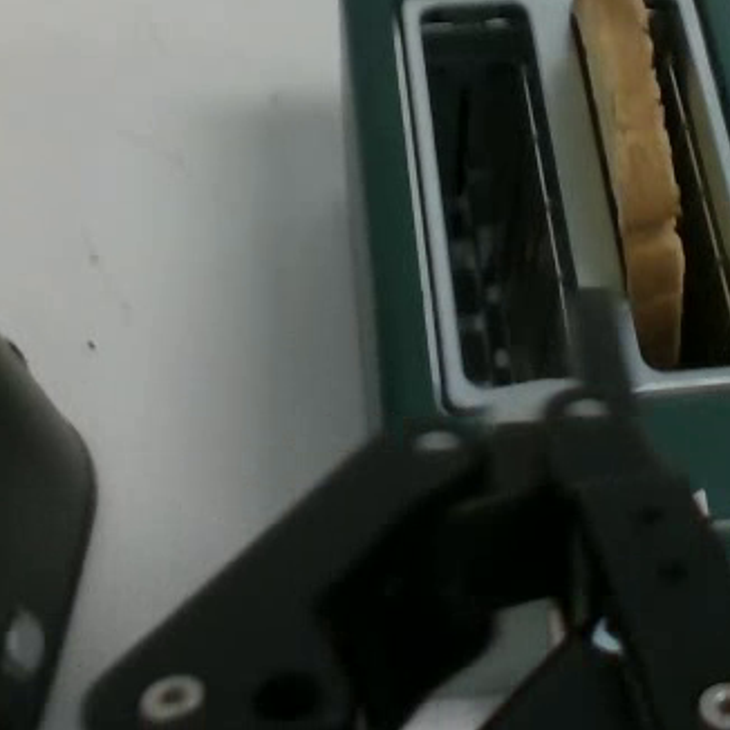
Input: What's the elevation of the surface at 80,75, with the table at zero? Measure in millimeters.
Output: Approximately 0mm
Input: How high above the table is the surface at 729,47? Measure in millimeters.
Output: Approximately 156mm
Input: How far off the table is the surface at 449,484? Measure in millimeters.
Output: Approximately 357mm
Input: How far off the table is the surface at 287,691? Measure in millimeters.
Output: Approximately 373mm
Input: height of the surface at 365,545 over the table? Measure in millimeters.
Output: Approximately 364mm
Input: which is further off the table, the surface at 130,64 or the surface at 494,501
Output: The surface at 494,501
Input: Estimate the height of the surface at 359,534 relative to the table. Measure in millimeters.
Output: Approximately 363mm
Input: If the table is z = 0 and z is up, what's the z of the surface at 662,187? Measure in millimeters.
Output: Approximately 198mm
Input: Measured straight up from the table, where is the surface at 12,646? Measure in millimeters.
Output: Approximately 51mm
